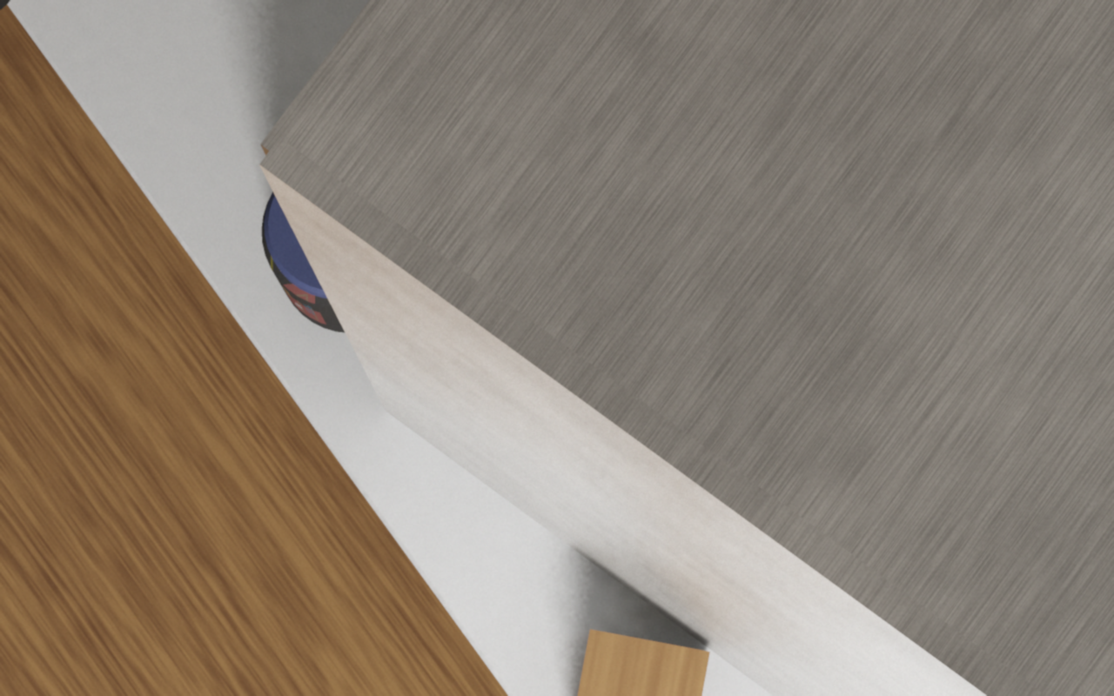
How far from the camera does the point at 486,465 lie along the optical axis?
161.8 cm

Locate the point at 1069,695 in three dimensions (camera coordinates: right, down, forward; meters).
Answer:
(0.149, 0.101, 1.057)

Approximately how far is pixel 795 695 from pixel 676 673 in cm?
7.6

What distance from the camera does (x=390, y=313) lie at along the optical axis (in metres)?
1.239

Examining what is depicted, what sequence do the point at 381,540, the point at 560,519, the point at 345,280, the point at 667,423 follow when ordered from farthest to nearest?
1. the point at 381,540
2. the point at 560,519
3. the point at 345,280
4. the point at 667,423

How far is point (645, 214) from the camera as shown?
1.076 metres

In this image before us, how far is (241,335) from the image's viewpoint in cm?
242.3

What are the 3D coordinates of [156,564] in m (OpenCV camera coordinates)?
(-0.265, 0.143, 2.405)

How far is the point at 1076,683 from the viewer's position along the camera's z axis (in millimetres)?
1057

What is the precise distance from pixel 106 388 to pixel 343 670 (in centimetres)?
24.6

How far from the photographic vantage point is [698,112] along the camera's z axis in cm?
107.9

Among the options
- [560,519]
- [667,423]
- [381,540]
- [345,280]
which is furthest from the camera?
[381,540]

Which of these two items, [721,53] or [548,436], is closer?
[721,53]

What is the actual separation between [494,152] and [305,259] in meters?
0.569

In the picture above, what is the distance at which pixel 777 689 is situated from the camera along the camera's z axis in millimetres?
1664

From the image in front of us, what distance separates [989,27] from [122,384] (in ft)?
4.617

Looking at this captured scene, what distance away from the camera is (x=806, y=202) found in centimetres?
107.6

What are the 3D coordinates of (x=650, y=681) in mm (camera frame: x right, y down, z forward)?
(43, 154, 1674)

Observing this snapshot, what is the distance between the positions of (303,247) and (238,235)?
0.530 metres

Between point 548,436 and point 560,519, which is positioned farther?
point 560,519

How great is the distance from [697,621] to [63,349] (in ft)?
2.984

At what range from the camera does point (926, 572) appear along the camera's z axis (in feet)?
3.483

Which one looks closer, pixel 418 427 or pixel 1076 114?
pixel 1076 114
